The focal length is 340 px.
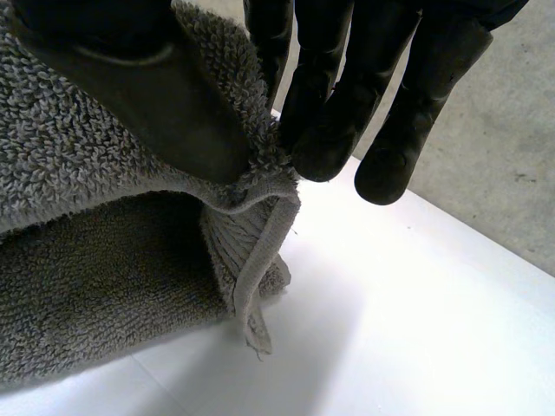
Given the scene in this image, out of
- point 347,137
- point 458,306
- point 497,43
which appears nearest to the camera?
point 347,137

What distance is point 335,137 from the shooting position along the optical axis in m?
0.107

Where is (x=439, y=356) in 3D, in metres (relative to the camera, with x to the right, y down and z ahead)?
(0.120, 0.111, 0.247)

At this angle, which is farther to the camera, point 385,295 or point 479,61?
point 479,61

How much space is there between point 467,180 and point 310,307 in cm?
44.4

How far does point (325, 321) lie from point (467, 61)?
0.180m

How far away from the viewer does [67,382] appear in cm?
14.4

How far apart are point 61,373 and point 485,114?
23.56 inches

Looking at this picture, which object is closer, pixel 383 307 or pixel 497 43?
pixel 383 307

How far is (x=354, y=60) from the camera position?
0.117 meters

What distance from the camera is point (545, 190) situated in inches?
19.96

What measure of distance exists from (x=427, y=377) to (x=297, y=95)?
0.204 metres

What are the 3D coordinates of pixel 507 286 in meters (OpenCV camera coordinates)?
(0.286, 0.100, 0.414)

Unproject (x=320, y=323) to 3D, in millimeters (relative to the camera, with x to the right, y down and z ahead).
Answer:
(31, 80, 229)

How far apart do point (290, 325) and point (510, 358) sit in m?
0.211

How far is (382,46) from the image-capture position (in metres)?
0.110

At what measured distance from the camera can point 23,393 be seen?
0.135 meters

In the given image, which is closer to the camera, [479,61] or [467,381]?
[467,381]

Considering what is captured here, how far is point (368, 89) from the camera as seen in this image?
0.388ft

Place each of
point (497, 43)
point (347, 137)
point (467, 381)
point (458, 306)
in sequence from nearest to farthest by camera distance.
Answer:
point (347, 137) → point (467, 381) → point (458, 306) → point (497, 43)

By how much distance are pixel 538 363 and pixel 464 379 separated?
12.1 centimetres

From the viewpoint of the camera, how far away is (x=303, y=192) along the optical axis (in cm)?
40.8

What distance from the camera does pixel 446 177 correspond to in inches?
22.45
